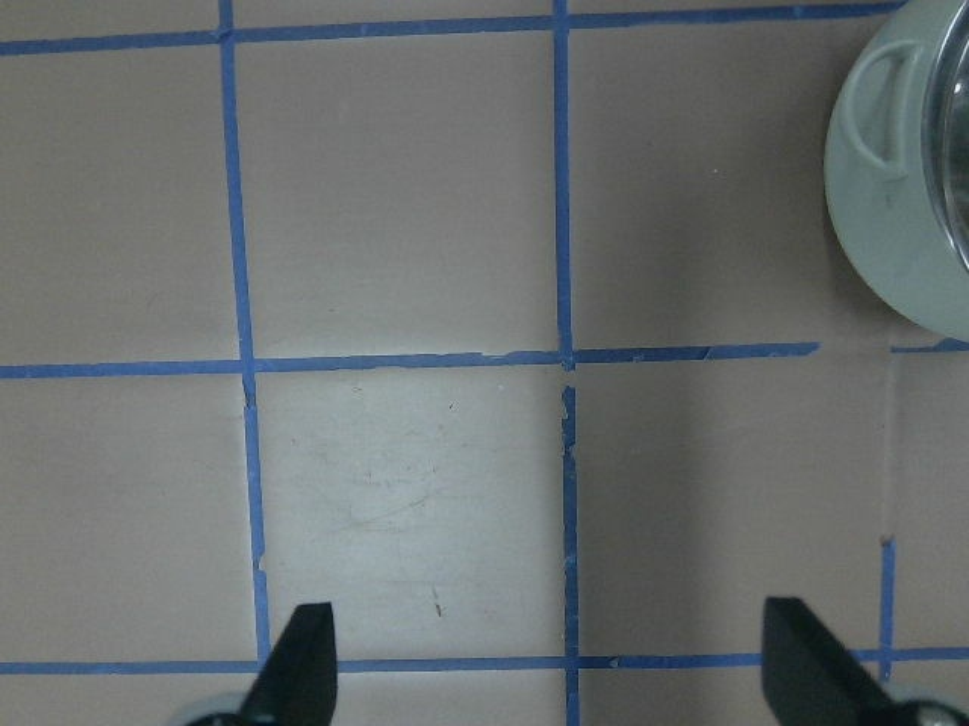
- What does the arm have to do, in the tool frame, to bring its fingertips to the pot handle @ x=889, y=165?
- right by 20.6 cm / up by 14.1 cm / forward by 24.4 cm
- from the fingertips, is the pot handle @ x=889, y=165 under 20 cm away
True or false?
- false
